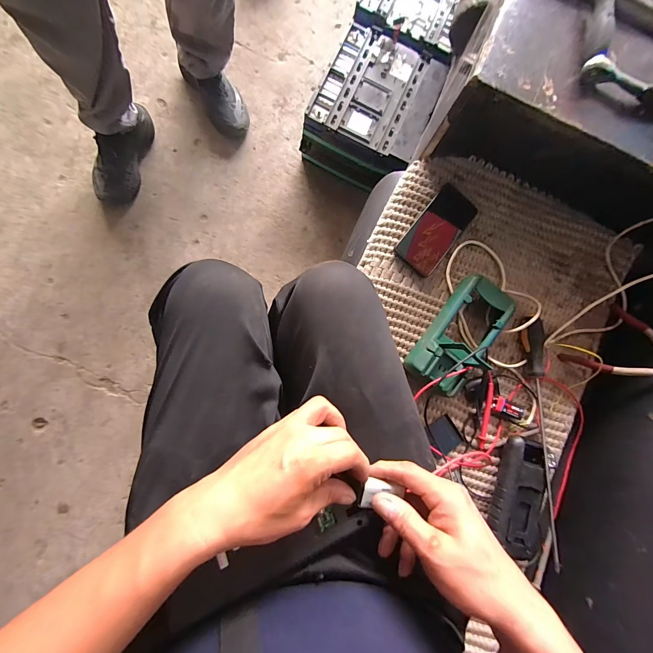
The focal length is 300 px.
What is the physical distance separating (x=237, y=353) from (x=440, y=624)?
356 millimetres

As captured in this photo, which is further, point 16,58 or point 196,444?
point 16,58

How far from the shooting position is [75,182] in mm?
845

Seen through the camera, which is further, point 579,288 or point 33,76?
point 33,76

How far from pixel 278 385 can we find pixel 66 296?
801 millimetres

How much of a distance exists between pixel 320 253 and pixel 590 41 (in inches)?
24.76

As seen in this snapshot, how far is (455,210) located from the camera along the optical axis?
0.746 m

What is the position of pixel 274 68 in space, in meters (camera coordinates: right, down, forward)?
(-0.159, -0.791, 0.928)

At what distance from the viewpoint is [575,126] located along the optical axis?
0.407 m

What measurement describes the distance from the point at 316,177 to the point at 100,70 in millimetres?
537

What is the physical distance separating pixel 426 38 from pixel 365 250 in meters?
0.702

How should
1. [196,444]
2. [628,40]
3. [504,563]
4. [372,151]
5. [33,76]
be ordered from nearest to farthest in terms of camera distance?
[504,563]
[196,444]
[628,40]
[372,151]
[33,76]

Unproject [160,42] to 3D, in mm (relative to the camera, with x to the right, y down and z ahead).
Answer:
(-489, -838, 893)

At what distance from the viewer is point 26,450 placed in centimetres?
77.9

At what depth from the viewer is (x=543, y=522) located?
53.5 cm

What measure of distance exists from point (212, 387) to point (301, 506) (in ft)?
0.507

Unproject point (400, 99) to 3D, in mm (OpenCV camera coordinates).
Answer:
(189, -581, 774)

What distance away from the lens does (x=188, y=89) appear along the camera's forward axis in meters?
0.883

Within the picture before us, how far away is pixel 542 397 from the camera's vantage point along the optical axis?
54.9cm

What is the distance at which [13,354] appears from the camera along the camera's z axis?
0.777m

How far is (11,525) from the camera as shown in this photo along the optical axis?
762 mm

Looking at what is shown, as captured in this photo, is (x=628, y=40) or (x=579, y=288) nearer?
(x=628, y=40)

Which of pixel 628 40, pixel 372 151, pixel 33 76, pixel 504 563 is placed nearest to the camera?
pixel 504 563
